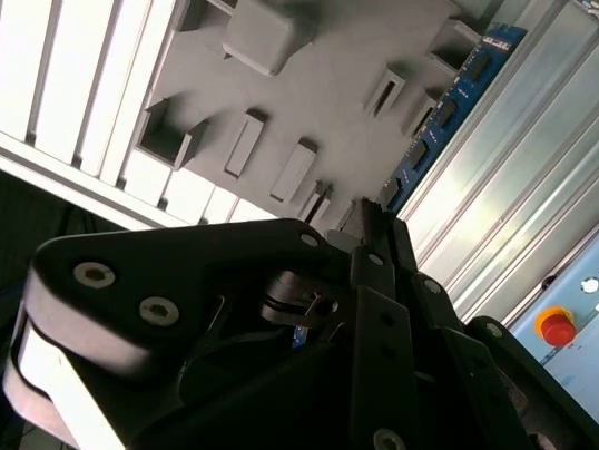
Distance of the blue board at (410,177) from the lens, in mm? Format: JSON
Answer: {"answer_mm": 168}
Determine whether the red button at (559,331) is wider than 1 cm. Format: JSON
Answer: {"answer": true}
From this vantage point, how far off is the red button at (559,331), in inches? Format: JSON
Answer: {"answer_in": 15.8}
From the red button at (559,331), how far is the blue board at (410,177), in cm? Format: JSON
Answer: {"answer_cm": 30.5}
